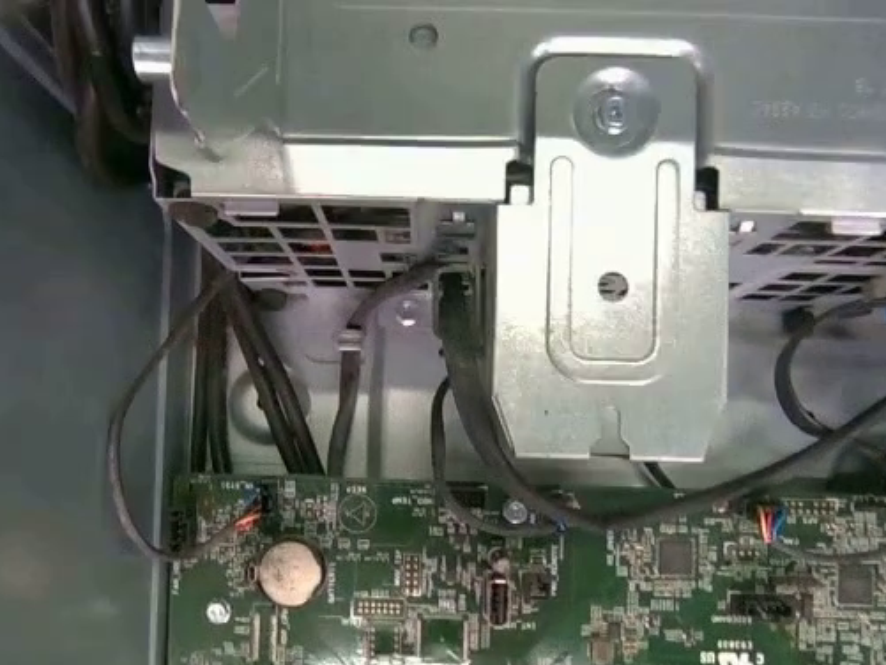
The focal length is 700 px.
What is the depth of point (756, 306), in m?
0.23
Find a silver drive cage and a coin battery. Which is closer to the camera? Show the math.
Silver drive cage: at (612, 267), depth ≈ 14.4 cm
Coin battery: at (292, 570), depth ≈ 21.9 cm
Comparison: 14.4 < 21.9
Closer: silver drive cage
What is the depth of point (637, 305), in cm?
14.4
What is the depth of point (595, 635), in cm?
22.3
